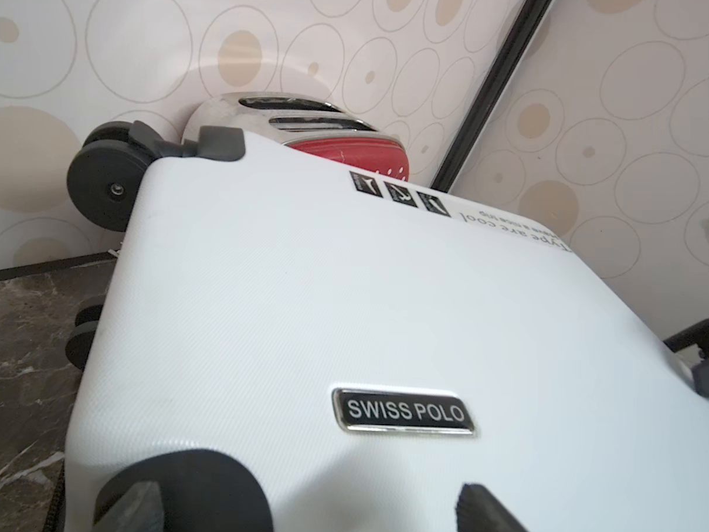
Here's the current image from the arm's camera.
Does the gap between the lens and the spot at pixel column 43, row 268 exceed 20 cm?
yes
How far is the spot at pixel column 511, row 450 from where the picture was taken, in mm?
150 mm
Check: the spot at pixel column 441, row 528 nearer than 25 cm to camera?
yes
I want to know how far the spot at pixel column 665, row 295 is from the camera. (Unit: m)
0.710 m
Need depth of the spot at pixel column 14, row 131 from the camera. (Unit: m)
0.338 m
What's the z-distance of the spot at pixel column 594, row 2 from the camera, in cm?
70.4 cm
